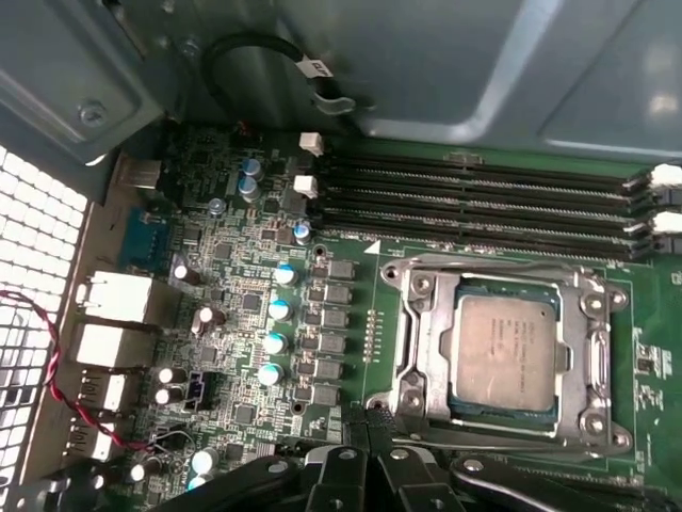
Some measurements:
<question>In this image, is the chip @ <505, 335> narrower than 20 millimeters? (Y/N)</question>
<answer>N.</answer>
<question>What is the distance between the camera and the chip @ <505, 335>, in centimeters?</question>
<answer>That's 16.6 centimeters.</answer>
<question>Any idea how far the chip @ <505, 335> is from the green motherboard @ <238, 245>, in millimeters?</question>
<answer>About 119 millimeters.</answer>
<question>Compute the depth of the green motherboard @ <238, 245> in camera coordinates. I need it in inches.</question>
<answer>Approximately 7.4 inches.</answer>
